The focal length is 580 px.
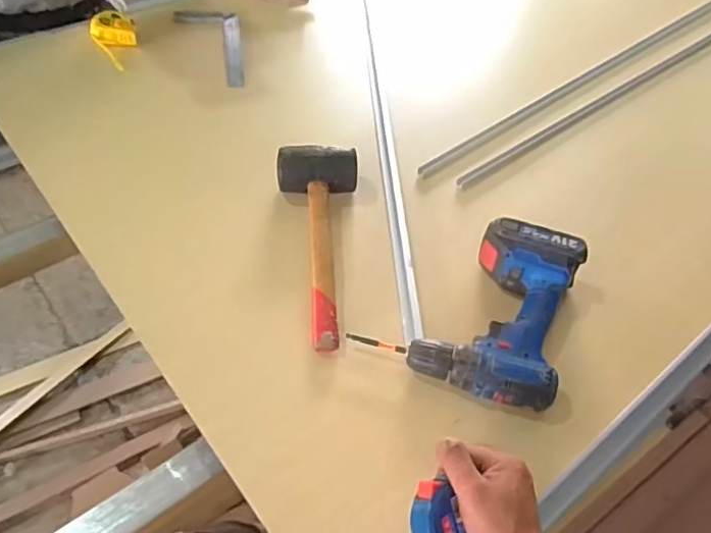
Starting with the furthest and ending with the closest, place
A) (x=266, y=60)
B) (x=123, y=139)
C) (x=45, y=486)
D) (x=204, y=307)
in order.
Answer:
(x=45, y=486)
(x=266, y=60)
(x=123, y=139)
(x=204, y=307)

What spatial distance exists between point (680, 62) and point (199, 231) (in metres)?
1.033

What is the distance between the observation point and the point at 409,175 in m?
0.863

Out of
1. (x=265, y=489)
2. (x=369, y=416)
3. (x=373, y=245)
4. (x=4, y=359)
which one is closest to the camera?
(x=265, y=489)

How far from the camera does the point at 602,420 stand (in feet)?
1.999

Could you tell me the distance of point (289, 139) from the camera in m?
0.922

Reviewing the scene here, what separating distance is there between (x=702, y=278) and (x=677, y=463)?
110.5cm

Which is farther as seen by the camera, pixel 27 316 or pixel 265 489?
pixel 27 316

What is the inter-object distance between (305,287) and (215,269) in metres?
0.130

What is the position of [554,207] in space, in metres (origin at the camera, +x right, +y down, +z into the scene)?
(0.285, -0.085, 0.828)

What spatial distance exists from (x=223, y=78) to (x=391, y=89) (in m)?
0.292

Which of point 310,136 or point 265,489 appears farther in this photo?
point 310,136

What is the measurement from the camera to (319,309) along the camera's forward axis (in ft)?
2.177

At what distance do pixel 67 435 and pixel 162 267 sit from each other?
113.7cm

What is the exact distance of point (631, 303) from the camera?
0.715 metres

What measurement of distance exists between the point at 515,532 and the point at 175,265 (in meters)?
0.503

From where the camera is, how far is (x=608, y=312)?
709mm

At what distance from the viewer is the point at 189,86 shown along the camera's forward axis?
0.981 metres

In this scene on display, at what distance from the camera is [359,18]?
1182 mm

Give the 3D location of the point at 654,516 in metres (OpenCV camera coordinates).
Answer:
(0.781, 0.653, 1.509)

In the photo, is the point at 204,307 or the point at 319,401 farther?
the point at 204,307

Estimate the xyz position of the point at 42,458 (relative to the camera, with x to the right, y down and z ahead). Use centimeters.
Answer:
(-83.6, 51.2, 155.8)

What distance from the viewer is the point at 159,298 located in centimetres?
70.3
